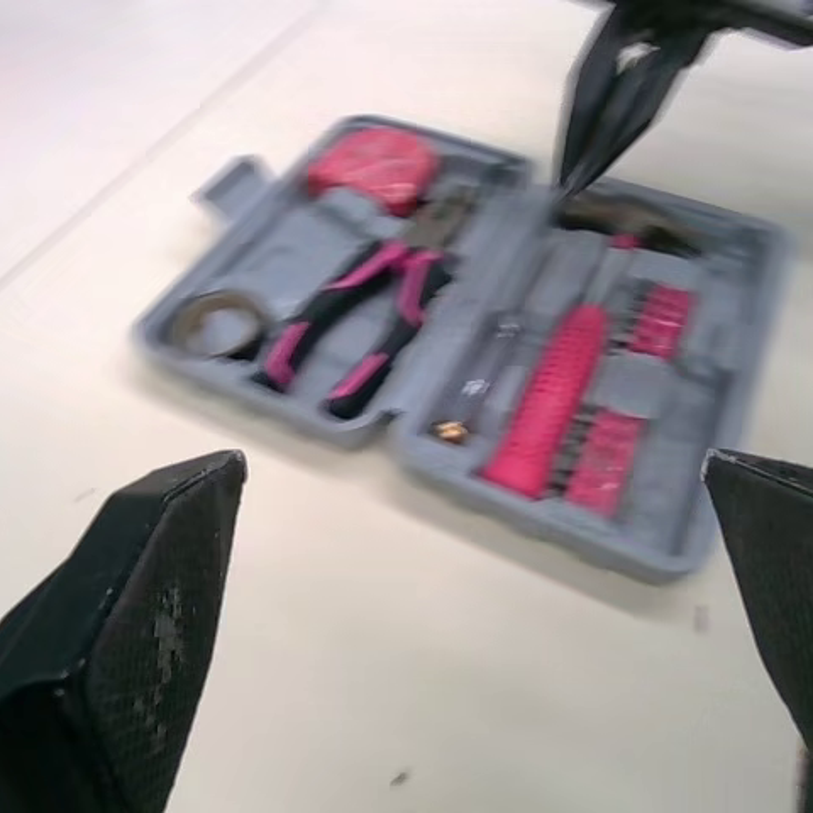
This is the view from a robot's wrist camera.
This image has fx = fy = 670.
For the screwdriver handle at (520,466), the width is 2.0 cm.
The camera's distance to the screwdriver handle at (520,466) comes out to 24.2 cm.
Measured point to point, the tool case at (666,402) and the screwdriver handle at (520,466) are 7.8 cm apart.
